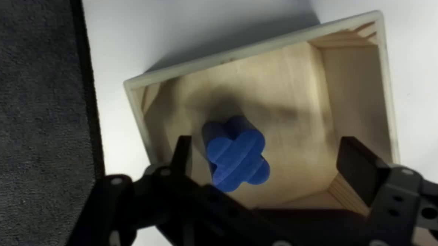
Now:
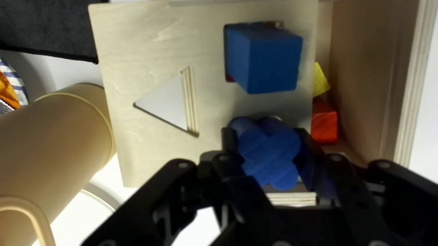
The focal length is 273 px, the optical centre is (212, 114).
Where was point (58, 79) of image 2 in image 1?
out of view
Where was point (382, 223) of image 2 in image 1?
on the gripper
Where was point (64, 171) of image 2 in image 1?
out of view
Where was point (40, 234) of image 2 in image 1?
out of view
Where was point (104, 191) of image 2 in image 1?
out of view
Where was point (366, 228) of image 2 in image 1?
on the gripper
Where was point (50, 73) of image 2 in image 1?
out of view
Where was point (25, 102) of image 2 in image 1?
out of view
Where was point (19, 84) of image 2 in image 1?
out of view
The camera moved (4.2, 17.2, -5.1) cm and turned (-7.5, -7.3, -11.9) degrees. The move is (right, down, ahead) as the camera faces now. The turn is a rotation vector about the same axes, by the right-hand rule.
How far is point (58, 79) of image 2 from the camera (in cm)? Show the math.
In image 1: out of view, so can't triangulate
Estimated depth ≈ 31.5 cm
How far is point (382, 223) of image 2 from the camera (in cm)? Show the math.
In image 1: it moves with the camera, so can't triangulate
Estimated depth ≈ 7.8 cm
